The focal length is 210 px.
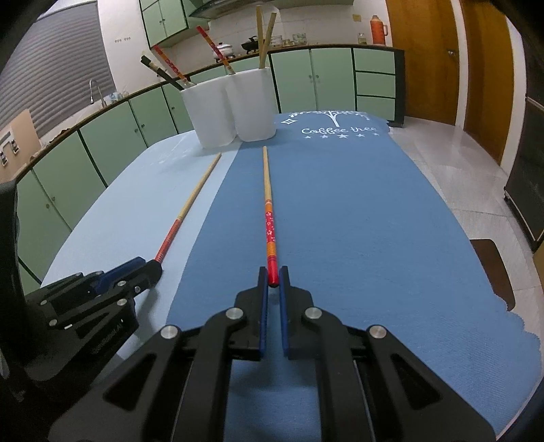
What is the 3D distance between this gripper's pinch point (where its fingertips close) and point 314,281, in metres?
0.029

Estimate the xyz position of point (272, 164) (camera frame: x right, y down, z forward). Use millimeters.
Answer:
(0, -76, 264)

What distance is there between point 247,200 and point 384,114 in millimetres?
1946

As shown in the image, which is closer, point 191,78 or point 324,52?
point 324,52

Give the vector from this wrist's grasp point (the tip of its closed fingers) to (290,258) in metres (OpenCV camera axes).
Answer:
(0.012, -0.010, 0.025)

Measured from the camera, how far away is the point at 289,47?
1.340 metres

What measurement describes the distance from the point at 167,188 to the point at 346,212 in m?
0.245

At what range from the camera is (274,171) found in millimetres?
249

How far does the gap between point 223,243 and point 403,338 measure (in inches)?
6.14

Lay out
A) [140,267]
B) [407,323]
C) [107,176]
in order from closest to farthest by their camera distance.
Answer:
[407,323], [140,267], [107,176]

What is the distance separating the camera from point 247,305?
8.7cm

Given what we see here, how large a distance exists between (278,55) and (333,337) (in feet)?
6.718

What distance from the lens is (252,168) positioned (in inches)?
10.43

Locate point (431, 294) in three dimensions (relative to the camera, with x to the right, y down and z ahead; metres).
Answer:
(0.110, 0.050, 0.107)

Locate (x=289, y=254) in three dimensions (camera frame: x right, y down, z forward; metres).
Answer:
(0.012, 0.024, 0.157)

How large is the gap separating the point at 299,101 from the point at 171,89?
1273mm

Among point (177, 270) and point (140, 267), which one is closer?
point (140, 267)

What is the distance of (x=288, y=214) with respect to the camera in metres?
0.190

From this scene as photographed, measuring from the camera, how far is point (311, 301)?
0.091 meters

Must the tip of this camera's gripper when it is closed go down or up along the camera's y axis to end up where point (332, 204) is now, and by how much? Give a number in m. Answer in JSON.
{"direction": "up", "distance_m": 0.053}

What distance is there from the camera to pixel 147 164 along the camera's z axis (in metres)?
0.383

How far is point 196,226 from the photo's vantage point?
0.200 metres

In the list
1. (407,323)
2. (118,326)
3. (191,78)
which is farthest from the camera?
(191,78)

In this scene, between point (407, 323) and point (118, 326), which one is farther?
point (407, 323)

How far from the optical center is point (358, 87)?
143.8 cm

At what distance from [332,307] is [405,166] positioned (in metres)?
0.207

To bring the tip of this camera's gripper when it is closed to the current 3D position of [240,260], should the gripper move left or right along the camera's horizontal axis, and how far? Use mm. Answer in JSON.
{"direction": "left", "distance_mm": 26}
